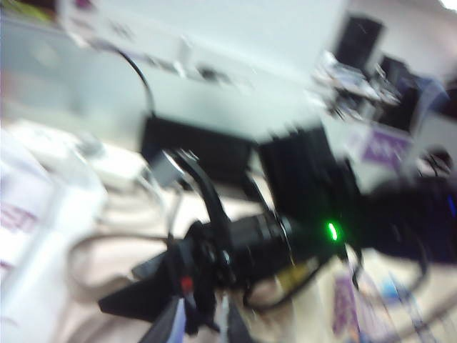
Input: Ignoring left-right and up-down, how far ahead of the fingers along the gripper's pointing direction is the white power strip seen at (118, 166)?
[a] 0.169 metres
[b] 0.363 metres
Output: [b] 0.363 metres
Input: Horizontally speaking, is the white power strip seen at (118, 166) right of the tool tip?
[a] No
[b] Yes
Output: [a] No
